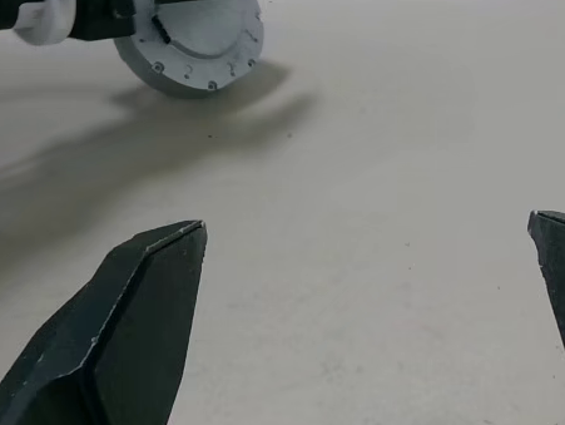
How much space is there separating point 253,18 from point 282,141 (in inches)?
3.37

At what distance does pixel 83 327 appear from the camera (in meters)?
0.065

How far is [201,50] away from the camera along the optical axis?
0.278 metres

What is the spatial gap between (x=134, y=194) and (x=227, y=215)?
4.9 cm

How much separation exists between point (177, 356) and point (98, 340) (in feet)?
0.087

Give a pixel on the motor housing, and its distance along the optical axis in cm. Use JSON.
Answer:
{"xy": [197, 36], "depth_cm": 27.6}

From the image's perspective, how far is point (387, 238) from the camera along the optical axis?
0.231 metres

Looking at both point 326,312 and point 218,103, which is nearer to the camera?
point 326,312

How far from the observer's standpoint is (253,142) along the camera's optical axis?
28.3 cm

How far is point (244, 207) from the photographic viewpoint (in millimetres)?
243

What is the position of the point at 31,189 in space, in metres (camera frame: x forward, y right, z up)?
(0.251, -0.124, 0.012)

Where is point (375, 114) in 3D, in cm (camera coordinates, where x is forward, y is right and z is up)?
(30.6, 5.9, 6.2)

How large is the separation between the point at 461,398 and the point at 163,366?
0.131 meters

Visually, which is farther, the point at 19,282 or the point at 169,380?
the point at 19,282

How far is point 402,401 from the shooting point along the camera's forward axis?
17.4 centimetres

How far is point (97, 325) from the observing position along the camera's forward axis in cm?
6.6

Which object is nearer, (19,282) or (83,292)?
(83,292)

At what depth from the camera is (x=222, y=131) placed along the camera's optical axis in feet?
0.949
